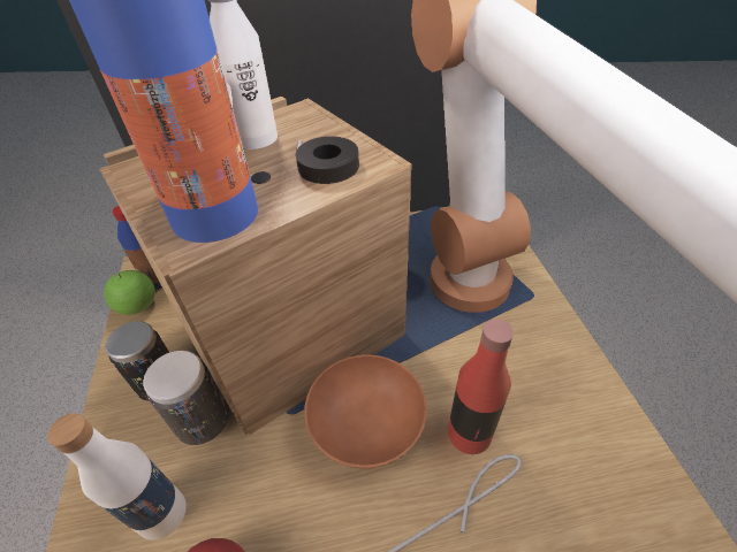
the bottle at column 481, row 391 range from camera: 0.495 m
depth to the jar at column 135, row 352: 0.593 m
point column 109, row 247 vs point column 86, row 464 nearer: point column 86, row 464
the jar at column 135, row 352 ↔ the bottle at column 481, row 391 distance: 0.445 m
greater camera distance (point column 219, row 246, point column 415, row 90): point column 415, row 90
